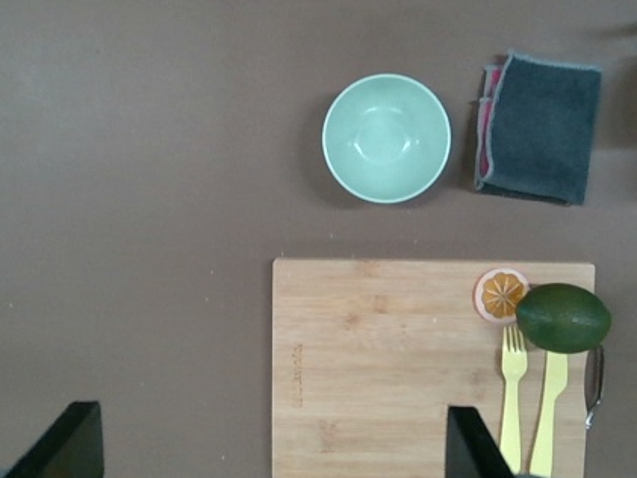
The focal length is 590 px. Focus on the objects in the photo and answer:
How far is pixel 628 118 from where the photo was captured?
58.7 centimetres

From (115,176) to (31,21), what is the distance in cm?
17.8

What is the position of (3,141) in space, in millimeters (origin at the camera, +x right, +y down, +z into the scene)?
(-325, -101, 597)

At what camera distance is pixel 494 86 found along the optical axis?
1.891 ft

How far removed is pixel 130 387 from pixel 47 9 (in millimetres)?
401

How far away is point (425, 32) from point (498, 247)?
0.759ft

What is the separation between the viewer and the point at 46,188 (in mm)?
603

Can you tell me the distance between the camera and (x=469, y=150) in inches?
23.33

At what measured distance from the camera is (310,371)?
0.610 meters

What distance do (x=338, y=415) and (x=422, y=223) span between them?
0.712 feet

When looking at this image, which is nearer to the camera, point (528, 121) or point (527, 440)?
point (528, 121)

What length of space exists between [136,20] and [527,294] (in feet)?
1.555

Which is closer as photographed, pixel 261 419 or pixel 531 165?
pixel 531 165

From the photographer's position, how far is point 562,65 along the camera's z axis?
1.870ft

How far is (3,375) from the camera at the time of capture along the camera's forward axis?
2.063 feet

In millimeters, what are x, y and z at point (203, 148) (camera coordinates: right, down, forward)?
(-118, -93, 596)

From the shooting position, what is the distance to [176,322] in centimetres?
62.0

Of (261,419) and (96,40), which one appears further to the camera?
(261,419)

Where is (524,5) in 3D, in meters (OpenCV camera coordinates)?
(0.207, -0.235, 0.574)

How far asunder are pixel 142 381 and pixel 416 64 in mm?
437

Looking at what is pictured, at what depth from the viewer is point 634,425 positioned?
2.062 feet
